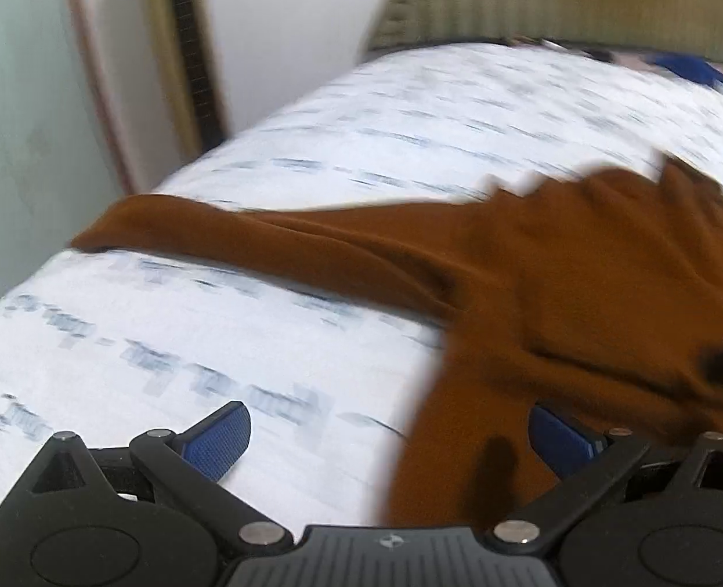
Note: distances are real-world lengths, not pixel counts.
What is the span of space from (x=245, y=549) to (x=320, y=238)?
0.20m

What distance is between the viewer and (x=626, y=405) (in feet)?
0.52

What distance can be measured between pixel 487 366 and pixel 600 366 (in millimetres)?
54

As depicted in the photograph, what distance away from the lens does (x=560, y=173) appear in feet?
1.07

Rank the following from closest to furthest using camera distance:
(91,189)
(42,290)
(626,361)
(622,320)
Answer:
(626,361), (622,320), (42,290), (91,189)

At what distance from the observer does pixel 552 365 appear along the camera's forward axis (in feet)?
0.59

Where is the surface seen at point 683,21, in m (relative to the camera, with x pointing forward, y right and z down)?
(1.069, 1.218, -1.068)

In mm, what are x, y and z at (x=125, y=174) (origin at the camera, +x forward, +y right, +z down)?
(1077, -677, -339)

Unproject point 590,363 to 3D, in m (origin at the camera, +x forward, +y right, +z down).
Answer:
(0.175, 0.103, 0.032)

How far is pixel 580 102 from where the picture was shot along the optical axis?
1.461ft

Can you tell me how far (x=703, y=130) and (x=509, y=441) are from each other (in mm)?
554

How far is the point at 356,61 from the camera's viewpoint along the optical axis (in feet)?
3.54

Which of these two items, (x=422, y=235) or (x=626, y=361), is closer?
(x=626, y=361)

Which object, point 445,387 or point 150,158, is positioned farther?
point 150,158

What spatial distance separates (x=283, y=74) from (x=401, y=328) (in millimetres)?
1063

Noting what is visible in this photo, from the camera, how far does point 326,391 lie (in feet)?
0.63

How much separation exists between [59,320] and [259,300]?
0.13 meters

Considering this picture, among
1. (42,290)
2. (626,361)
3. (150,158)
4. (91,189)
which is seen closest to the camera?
(626,361)

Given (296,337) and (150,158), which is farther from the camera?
(150,158)

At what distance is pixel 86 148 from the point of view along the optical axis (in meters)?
0.87

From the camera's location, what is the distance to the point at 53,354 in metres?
0.20

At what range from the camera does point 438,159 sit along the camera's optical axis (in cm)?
34.4

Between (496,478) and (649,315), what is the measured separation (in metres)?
0.13
